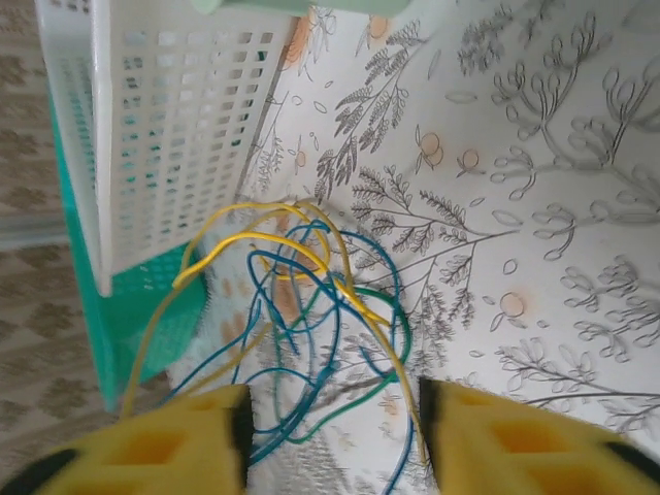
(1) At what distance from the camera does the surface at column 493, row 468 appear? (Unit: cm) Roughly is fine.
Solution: 6 centimeters.
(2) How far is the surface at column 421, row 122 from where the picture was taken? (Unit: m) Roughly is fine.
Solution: Roughly 0.16 meters from the viewpoint.
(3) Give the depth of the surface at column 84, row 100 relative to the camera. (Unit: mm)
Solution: Estimated at 392 millimeters.
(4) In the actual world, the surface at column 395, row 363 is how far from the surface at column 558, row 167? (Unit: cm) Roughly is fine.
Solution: I get 11 centimeters.
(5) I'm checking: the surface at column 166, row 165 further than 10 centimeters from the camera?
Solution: Yes.
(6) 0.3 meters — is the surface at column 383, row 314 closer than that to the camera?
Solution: Yes.
